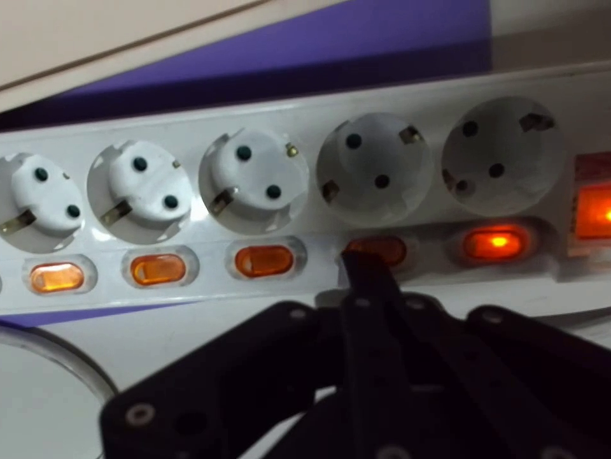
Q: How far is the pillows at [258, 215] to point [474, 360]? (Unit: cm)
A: not in this picture
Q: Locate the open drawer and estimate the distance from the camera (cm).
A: not visible
Q: Find a white power strip and give the pixel.
A: [214, 270]
Q: Work out how far point [426, 35] is from the camera's viewpoint. (Unit: cm)
A: 17.9 cm
